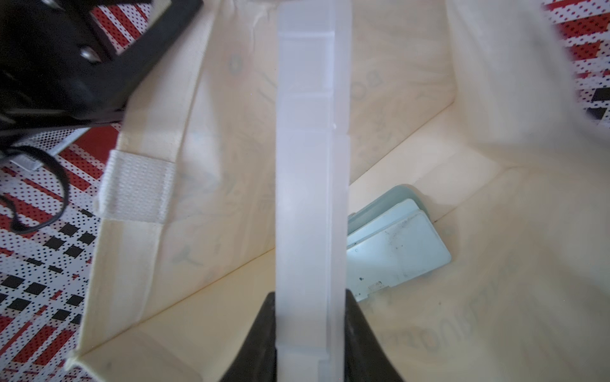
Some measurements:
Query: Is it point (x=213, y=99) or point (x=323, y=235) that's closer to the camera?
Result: point (x=323, y=235)
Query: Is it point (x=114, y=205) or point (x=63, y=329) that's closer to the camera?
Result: point (x=114, y=205)
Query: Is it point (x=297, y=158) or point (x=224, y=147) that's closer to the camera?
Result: point (x=297, y=158)
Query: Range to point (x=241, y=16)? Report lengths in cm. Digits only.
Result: 12.2
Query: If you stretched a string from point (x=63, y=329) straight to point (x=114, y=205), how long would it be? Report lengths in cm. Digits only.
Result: 60.5
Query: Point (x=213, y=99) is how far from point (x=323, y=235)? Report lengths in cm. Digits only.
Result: 10.7
